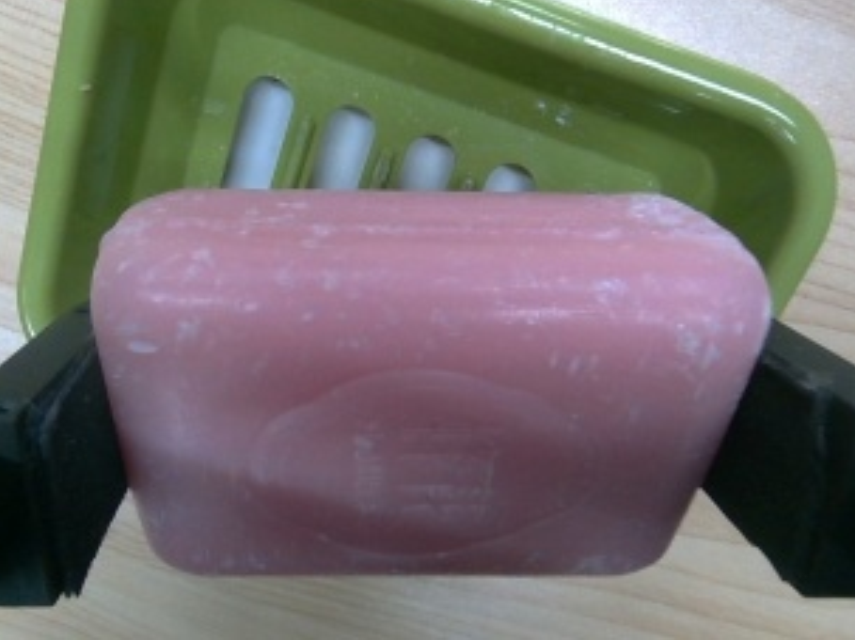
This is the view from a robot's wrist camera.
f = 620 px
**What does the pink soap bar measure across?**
0.05 m

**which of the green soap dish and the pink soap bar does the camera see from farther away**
the green soap dish

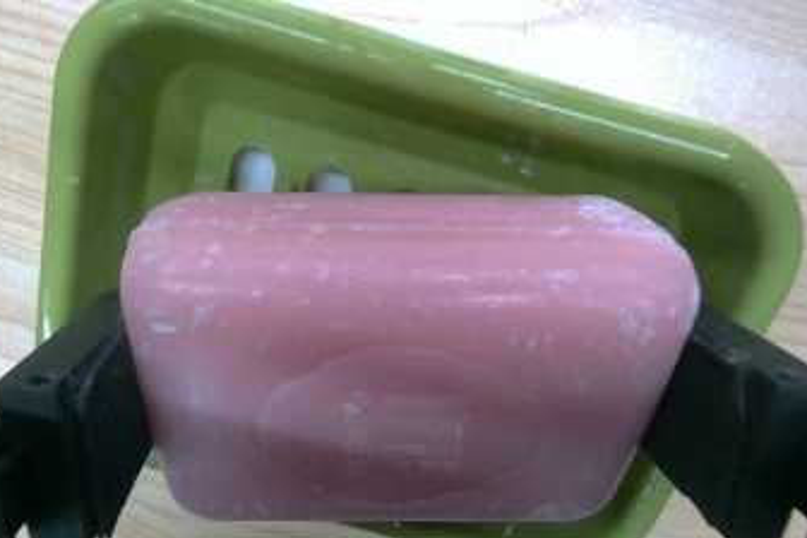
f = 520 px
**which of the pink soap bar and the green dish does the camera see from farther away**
the green dish

